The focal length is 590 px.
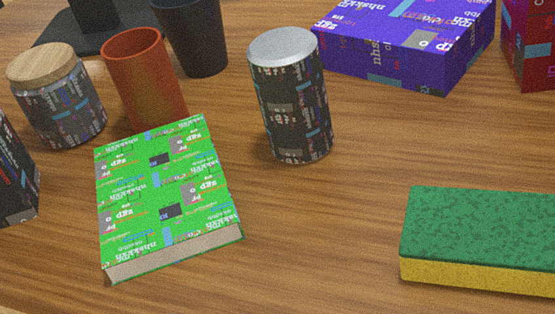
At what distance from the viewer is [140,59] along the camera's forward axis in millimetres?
597

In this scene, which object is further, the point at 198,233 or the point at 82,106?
the point at 82,106

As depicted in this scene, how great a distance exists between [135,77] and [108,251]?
189 mm

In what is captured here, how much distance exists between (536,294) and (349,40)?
34.3cm

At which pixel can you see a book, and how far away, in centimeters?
(161, 199), 55.3 centimeters

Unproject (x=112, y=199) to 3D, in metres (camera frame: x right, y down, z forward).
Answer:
(-0.158, 0.041, 0.567)

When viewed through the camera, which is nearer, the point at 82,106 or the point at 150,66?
the point at 150,66

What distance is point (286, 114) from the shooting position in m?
0.545

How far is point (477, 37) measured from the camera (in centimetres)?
64.8

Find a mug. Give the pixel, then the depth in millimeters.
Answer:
(144,78), 611 millimeters

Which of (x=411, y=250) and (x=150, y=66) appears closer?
(x=411, y=250)

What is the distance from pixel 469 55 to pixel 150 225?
0.385 meters

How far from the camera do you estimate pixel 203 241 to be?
51.7cm

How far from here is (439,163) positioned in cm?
55.2

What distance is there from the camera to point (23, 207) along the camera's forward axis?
23.39 inches

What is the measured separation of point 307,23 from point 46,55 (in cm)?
34.1

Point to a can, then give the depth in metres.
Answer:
(291,93), 0.530 metres

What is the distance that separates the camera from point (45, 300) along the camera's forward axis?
0.517 m

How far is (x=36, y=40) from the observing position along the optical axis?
91.6 cm

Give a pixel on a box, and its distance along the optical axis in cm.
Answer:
[406,40], 62.1 cm

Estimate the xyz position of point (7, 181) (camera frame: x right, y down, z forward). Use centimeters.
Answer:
(-26.2, 2.4, 57.2)
